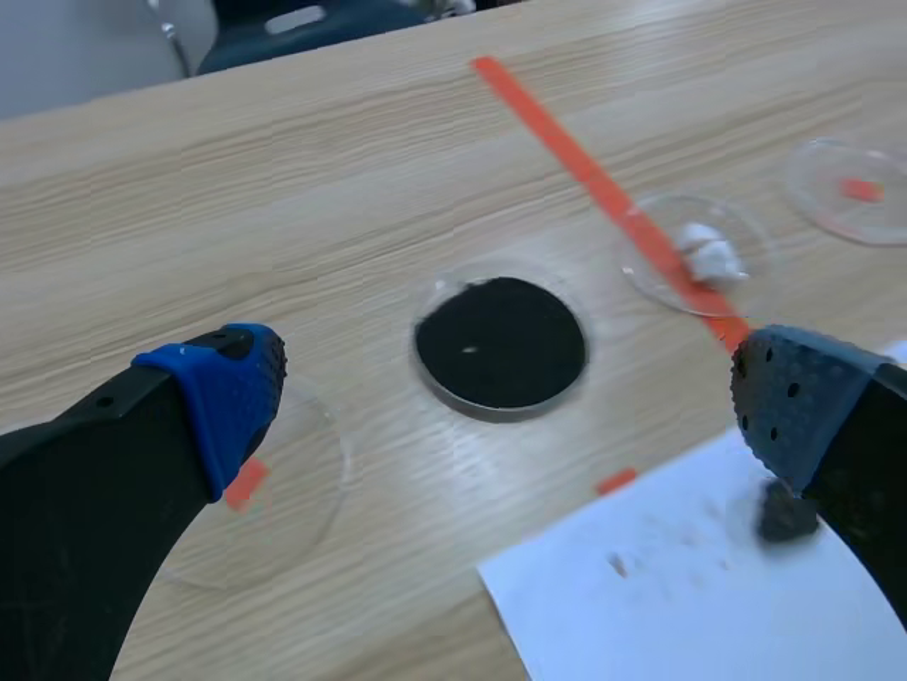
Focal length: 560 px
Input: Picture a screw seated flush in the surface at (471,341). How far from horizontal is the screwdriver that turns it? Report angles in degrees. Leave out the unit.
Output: 88
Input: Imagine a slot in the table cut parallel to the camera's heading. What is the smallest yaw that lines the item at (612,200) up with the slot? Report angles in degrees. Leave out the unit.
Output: 28
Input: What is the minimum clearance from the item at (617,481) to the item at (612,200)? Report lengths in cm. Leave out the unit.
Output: 9
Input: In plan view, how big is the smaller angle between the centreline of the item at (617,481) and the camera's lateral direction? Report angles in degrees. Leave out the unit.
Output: 26
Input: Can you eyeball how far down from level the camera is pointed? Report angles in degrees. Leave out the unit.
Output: 55
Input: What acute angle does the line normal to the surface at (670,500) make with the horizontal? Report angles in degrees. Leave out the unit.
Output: 90
